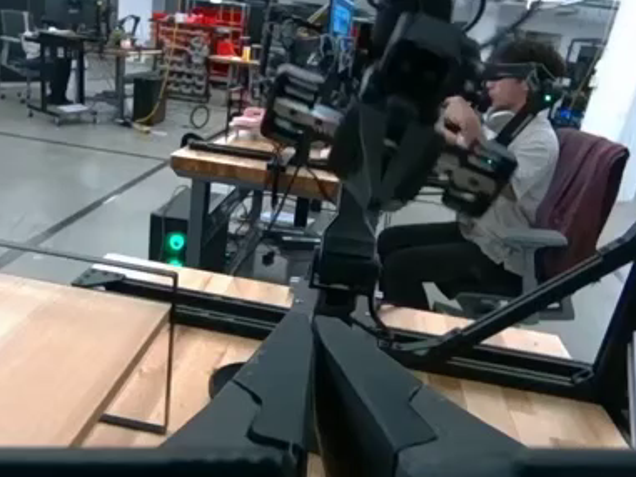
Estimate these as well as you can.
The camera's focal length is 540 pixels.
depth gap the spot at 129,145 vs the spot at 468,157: 4792mm
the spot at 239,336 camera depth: 761mm
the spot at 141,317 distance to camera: 480mm
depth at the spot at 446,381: 740mm
